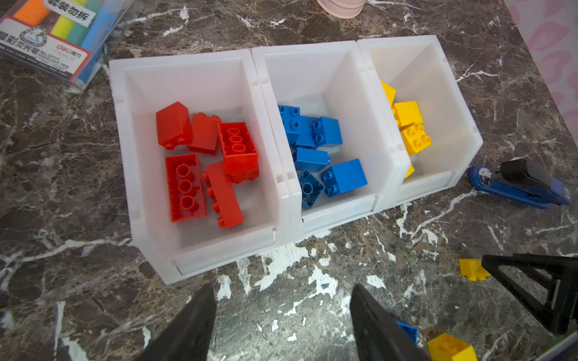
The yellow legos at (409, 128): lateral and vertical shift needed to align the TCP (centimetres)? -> 17.2 to the right, 2.5 up
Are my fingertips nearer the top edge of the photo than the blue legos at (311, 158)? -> no
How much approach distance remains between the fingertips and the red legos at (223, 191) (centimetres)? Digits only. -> 12.0
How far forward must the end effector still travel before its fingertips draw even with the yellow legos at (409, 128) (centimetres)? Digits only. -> 20.3
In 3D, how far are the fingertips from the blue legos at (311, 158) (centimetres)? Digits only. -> 16.2
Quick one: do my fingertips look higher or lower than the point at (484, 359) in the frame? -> higher
